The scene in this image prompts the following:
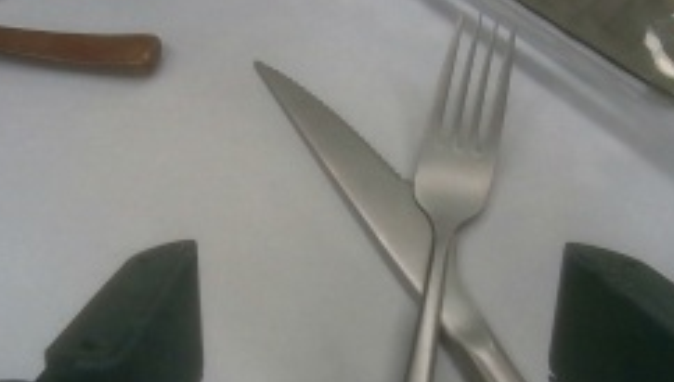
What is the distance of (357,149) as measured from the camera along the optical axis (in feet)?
0.656

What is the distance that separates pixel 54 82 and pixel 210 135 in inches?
2.49

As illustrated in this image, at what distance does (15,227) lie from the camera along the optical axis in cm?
18.8

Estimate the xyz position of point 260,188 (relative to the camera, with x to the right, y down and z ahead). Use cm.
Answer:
(-2.5, -0.1, 19.4)

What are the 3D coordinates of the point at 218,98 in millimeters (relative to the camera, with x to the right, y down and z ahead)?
(-41, -32, 213)

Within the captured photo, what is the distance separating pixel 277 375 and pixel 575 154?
11.8cm

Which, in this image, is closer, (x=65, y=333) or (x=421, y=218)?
(x=65, y=333)

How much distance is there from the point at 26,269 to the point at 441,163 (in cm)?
13.3

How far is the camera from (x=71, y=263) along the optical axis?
0.595 feet

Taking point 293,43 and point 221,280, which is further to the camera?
point 293,43

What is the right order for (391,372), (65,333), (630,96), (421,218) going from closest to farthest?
(65,333)
(391,372)
(421,218)
(630,96)

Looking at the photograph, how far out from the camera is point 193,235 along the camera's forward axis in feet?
0.611

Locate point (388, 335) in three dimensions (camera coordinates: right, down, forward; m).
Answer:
(0.014, 0.041, 0.169)

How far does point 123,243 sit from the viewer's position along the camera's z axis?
18.5 cm

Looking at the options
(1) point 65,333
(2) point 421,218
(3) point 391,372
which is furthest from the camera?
(2) point 421,218

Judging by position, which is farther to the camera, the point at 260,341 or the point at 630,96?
the point at 630,96

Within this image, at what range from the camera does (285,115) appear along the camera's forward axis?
8.23 inches

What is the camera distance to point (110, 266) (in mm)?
181

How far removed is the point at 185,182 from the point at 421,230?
0.077 meters

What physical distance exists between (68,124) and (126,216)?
44 mm

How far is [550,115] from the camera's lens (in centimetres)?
20.7

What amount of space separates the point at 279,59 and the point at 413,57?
48 mm

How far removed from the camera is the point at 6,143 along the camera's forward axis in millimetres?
205
